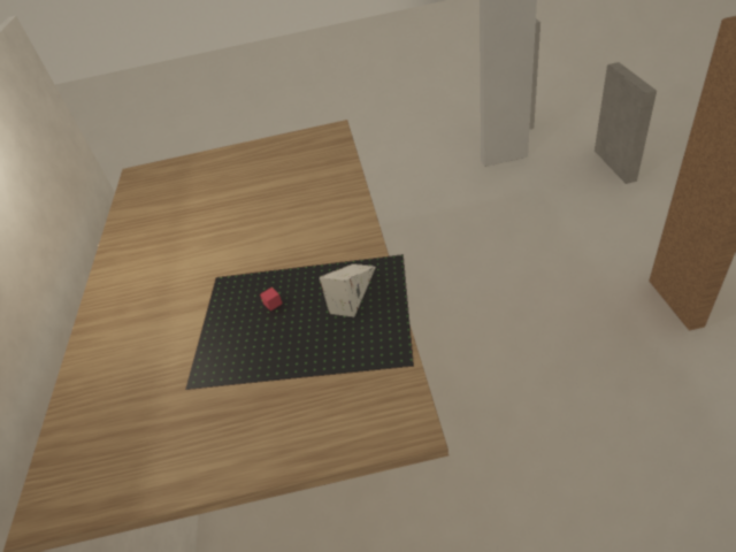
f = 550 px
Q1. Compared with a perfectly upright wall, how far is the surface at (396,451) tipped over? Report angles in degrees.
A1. 90°

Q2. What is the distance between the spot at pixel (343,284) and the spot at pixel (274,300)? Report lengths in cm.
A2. 18.2 cm

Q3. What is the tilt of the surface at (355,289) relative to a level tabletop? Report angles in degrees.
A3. 90°

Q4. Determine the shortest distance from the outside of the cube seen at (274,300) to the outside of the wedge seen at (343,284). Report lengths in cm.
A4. 11.3 cm

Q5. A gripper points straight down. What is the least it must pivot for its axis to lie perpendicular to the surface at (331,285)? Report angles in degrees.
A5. 89°

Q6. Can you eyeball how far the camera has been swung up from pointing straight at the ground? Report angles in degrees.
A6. 47°

